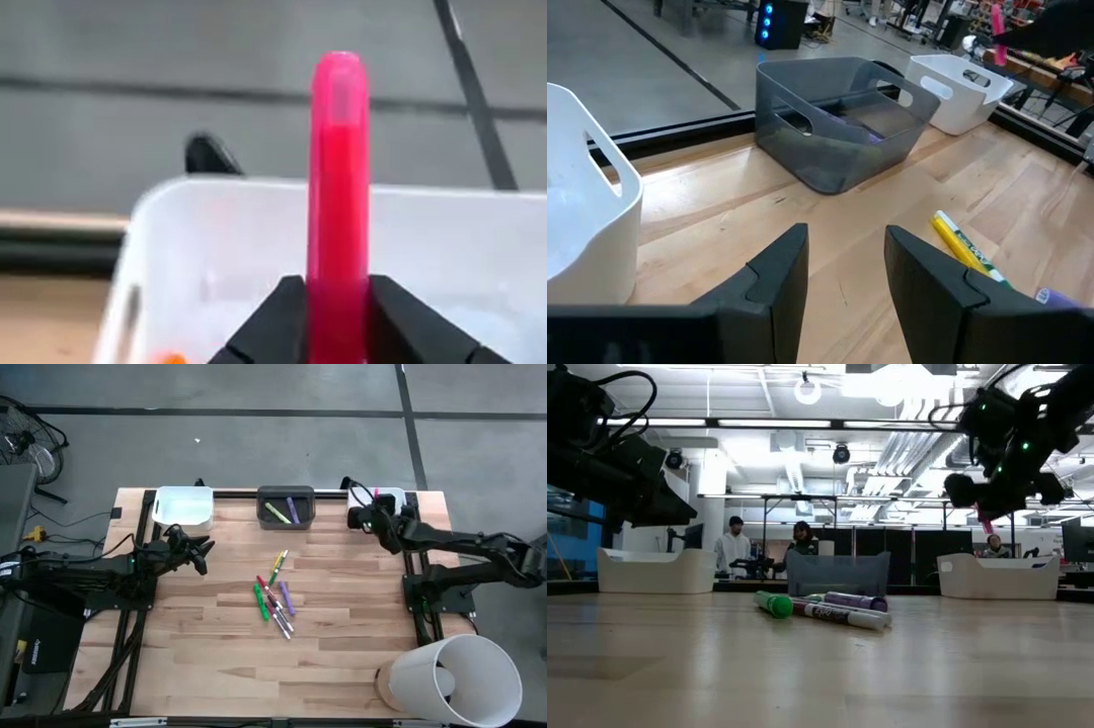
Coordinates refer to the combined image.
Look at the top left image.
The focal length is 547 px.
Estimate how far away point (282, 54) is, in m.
2.165
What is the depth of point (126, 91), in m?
1.892
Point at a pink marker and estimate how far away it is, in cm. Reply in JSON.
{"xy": [337, 205], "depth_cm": 10.1}
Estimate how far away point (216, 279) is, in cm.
26.2
